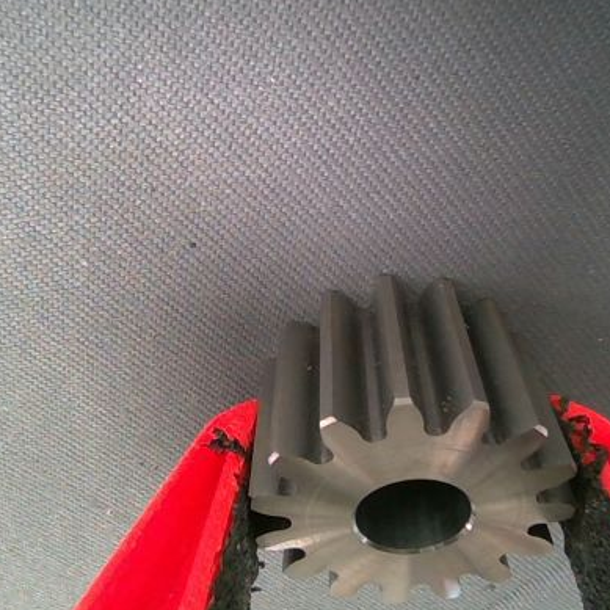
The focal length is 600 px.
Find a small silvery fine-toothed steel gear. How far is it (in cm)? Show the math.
Position in the image: (413, 458)
Endpoints: (257, 428), (570, 452)
Apparent size = sqrt((570 - 257)^2 + (452 - 428)^2) = 314 px
Physical size: about 4.1 cm
Depth = focal length * physical size / apparent size = 600 * 4.1 / 314 = 7.8 cm
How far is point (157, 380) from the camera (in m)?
0.099
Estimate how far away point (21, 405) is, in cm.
10.0
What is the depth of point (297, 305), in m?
0.092
